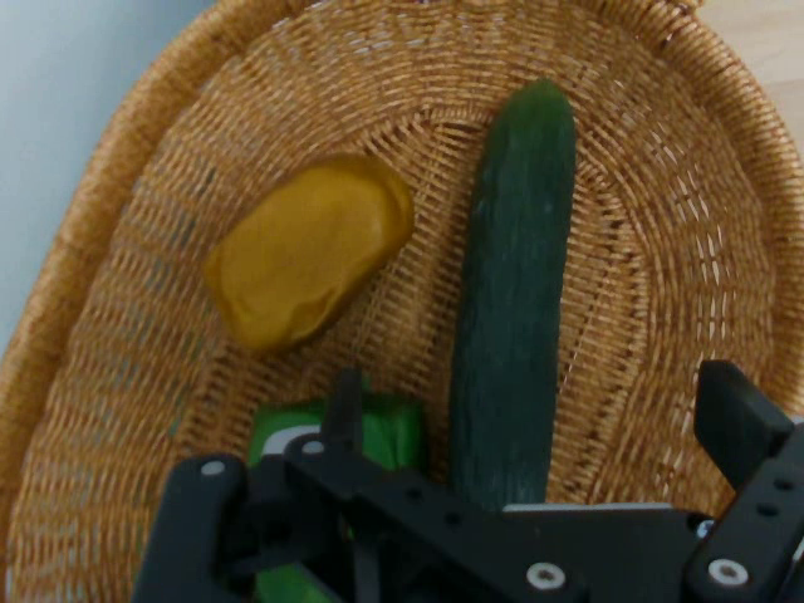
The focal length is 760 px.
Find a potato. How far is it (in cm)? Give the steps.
Pixel: (309, 250)
Edge pixels: (225, 328), (394, 172)
Size in the image = √((394 - 225)² + (328 - 172)²) = 230 px
Physical size ≈ 9.1 cm
Distance = focal length × physical size / size in the image = 760 × 9.1 / 230 = 30.1 cm
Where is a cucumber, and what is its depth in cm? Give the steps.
Pixel: (508, 302)
Edge pixels: (463, 290), (561, 298)
Size in the image = √((561 - 463)² + (298 - 290)²) = 98 px
Physical size ≈ 3.7 cm
Distance = focal length × physical size / size in the image = 760 × 3.7 / 98 = 28.7 cm
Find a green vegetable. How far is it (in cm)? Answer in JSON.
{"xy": [377, 434], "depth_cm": 26.7}
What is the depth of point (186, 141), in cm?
31.4
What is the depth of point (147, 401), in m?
0.337
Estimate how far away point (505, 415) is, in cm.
26.8
